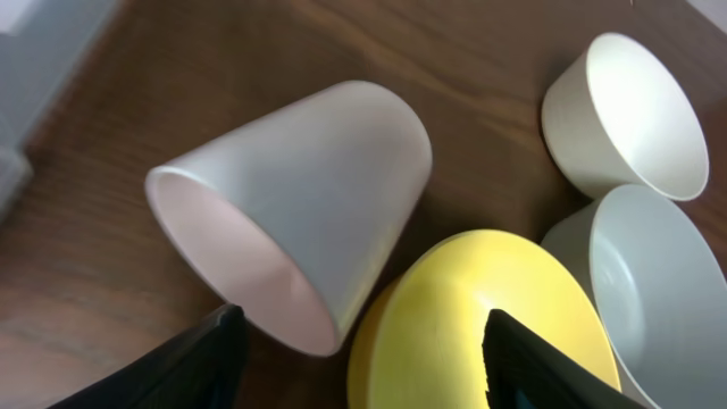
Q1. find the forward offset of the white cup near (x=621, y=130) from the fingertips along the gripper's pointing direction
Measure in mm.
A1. 218 millimetres

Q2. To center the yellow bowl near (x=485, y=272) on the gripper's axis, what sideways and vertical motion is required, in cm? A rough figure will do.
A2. 6 centimetres right and 3 centimetres down

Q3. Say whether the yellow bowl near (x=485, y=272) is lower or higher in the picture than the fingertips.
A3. Higher

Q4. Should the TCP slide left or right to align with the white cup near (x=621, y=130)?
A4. Right

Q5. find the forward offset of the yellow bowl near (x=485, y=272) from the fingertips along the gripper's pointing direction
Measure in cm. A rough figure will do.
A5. 7 centimetres

